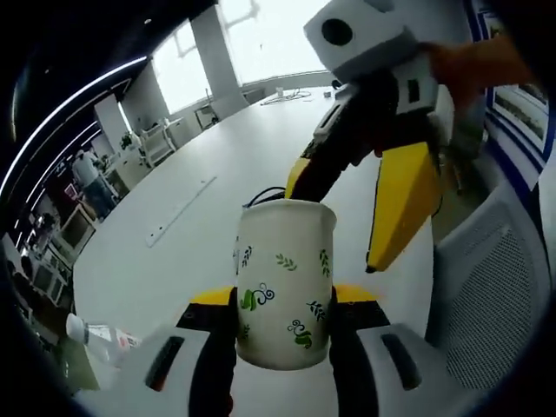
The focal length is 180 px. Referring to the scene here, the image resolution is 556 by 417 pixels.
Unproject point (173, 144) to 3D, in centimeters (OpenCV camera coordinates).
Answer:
(-178.5, -100.7, 245.9)

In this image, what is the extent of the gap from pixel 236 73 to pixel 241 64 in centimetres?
16.3

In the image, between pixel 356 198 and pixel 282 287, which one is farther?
pixel 356 198

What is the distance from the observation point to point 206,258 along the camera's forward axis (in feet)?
1.016

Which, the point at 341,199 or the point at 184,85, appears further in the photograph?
the point at 184,85

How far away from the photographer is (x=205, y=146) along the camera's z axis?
0.814 meters

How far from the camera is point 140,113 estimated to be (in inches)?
149.19

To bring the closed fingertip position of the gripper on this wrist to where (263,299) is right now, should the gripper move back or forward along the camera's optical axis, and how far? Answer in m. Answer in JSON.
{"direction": "back", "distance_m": 0.051}

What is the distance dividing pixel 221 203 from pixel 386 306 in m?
0.394

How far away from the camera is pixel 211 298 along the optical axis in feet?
0.274

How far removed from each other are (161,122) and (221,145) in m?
2.836

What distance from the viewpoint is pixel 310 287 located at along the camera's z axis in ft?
0.246

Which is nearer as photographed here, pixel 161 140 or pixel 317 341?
pixel 317 341

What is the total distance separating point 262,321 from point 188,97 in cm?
424.7

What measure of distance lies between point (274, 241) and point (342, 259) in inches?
8.09

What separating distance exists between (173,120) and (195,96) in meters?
1.065

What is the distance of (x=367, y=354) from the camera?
4.4cm

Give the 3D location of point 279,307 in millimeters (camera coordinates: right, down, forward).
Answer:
(-2, 43, 70)

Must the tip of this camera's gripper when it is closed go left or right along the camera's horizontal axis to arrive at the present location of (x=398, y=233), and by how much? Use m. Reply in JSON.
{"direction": "right", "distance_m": 0.045}

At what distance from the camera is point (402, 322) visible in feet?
0.520

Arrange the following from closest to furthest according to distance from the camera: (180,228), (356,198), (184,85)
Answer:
1. (356,198)
2. (180,228)
3. (184,85)

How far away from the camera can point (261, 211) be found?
8.7 centimetres

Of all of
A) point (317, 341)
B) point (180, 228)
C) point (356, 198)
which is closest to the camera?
point (317, 341)

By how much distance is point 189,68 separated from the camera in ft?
7.994

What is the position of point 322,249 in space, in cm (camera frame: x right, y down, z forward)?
(1.8, 2.0, 8.3)

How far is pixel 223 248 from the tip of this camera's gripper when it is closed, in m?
0.225

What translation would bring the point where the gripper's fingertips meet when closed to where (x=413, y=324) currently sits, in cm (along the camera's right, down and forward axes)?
(16.7, 9.8, 2.6)
